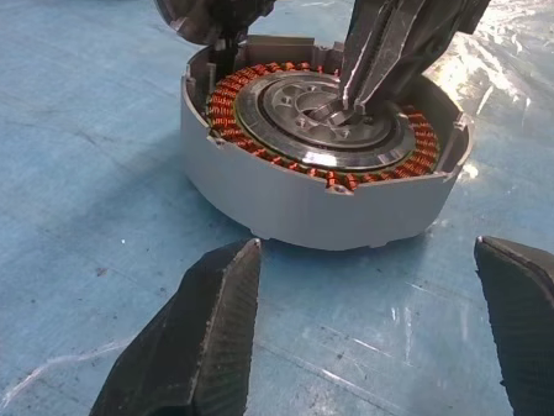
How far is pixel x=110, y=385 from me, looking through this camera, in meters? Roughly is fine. 0.07 m from the camera.
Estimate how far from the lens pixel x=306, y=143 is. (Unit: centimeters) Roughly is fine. About 14 cm.
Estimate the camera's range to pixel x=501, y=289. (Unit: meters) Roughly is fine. Roughly 0.09 m from the viewpoint.
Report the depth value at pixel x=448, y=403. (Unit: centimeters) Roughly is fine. It's roughly 12 cm from the lens.
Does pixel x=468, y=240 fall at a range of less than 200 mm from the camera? yes
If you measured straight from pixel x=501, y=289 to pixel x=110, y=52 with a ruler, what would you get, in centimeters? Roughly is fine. Somewhere around 20 cm.
